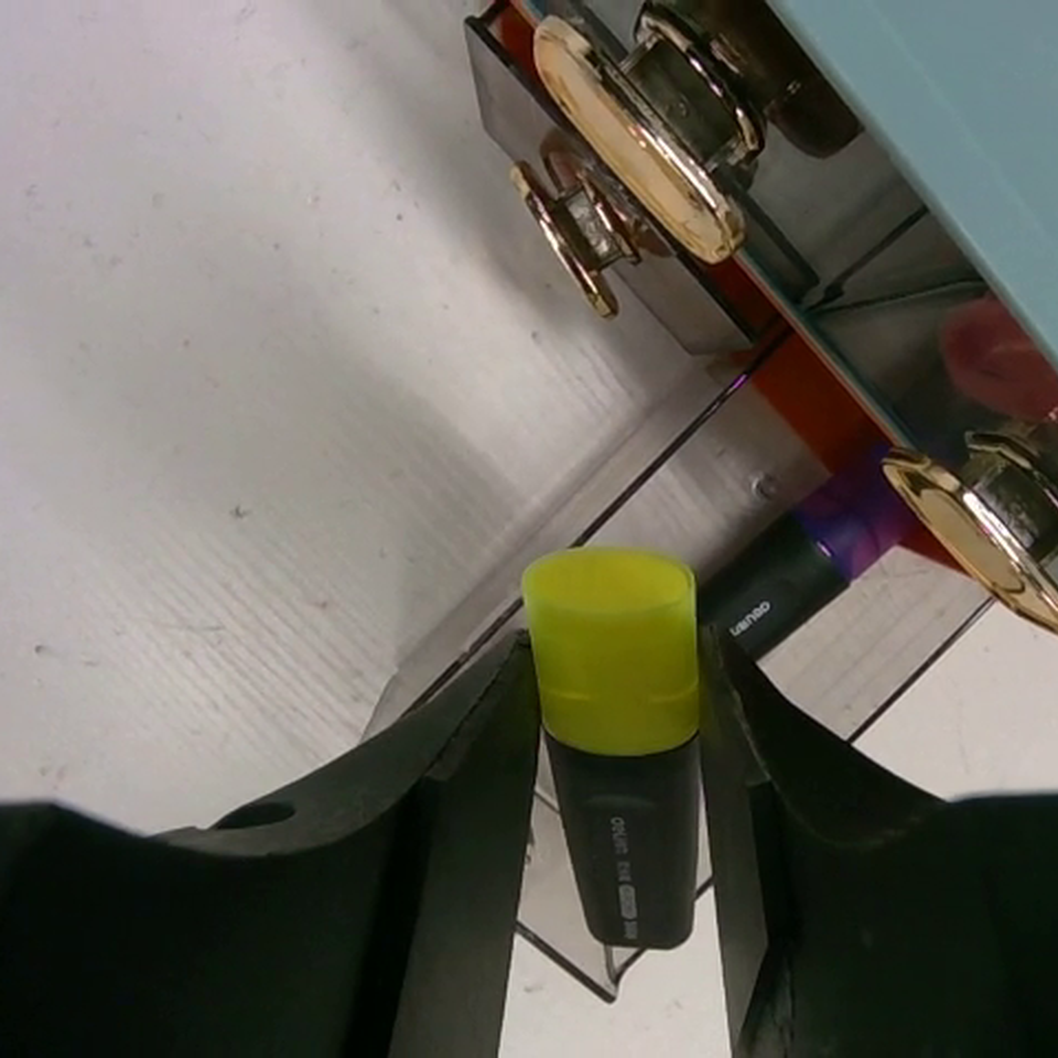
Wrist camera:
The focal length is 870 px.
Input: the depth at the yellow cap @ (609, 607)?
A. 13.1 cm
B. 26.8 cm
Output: A
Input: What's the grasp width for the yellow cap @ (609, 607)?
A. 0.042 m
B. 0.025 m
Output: B
